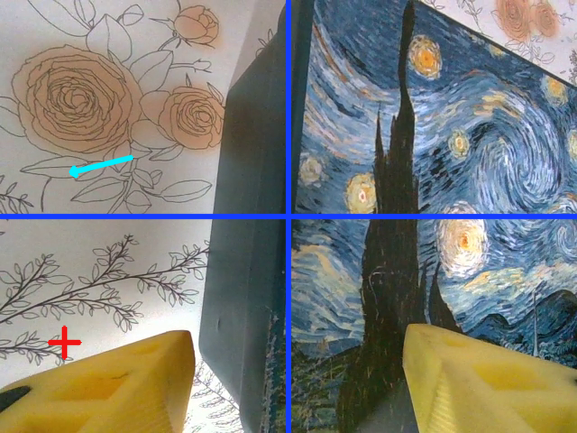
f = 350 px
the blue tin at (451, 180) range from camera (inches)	4
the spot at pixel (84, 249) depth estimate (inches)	5
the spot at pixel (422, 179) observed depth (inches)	4
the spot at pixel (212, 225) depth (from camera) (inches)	6
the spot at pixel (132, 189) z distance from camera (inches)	5
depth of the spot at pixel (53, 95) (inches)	5
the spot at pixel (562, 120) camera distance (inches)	5
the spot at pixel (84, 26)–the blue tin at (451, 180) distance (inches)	5
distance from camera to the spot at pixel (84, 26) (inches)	5
